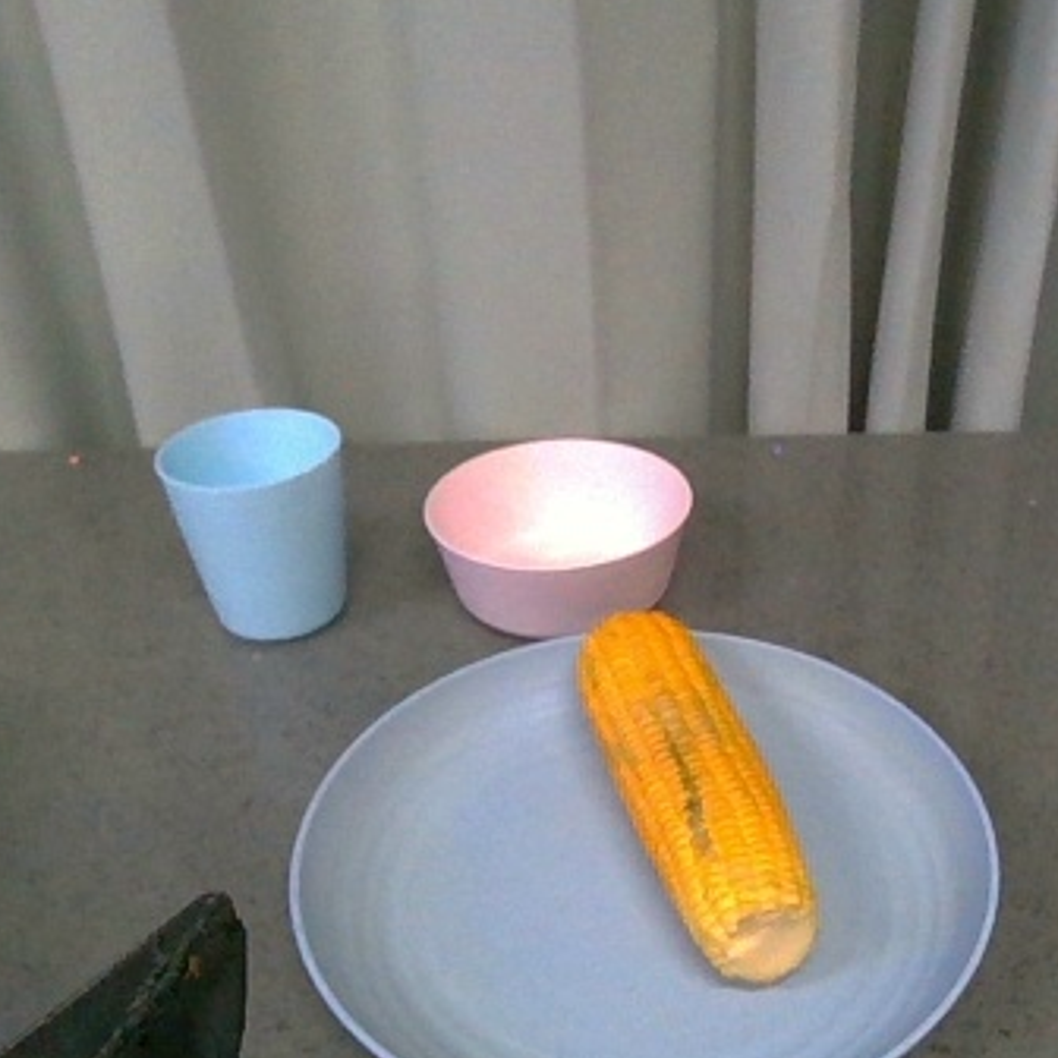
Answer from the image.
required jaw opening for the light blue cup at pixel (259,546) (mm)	64
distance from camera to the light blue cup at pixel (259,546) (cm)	51.1
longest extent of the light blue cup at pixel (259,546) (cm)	10.0
